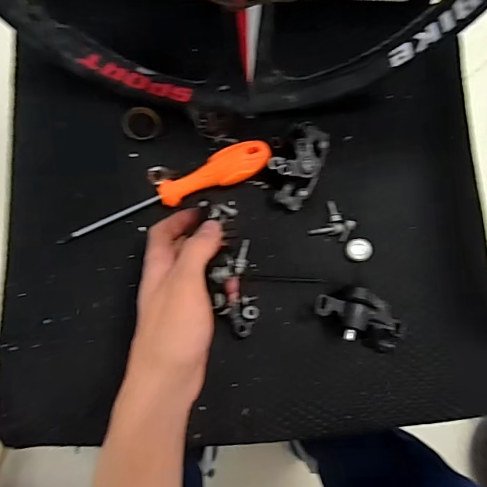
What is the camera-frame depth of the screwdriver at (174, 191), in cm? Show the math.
Opposite edges: (58, 243), (263, 141)
Physical size parallel to the image plane: about 20.8 cm
Size in the image = sqrt((263 - 58)^2 + (243 - 141)^2) = 229 px
Focal length: about 410 px
Distance from the camera = focal length * physical size / size in the image = 410 * 20.8 / 229 = 37.2 cm
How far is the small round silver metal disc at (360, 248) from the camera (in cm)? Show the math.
Opposite edges: (344, 250), (373, 250)
Physical size parallel to the image plane: about 2.8 cm
Size in the image = 373 - 344 = 29 px
Distance from the camera = focal length * physical size / size in the image = 410 * 2.8 / 29 = 39.6 cm
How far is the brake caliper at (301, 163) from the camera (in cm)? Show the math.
Opposite edges: (319, 128), (275, 202)
Physical size parallel to the image plane: about 8.1 cm
Size in the image = sqrt((319 - 275)^2 + (202 - 128)^2) = 86 px
Distance from the camera = focal length * physical size / size in the image = 410 * 8.1 / 86 = 38.6 cm
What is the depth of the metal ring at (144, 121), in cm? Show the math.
Opposite edges: (121, 123), (162, 123)
Physical size parallel to the image plane: about 3.8 cm
Size in the image = 162 - 121 = 41 px
Distance from the camera = focal length * physical size / size in the image = 410 * 3.8 / 41 = 38.0 cm
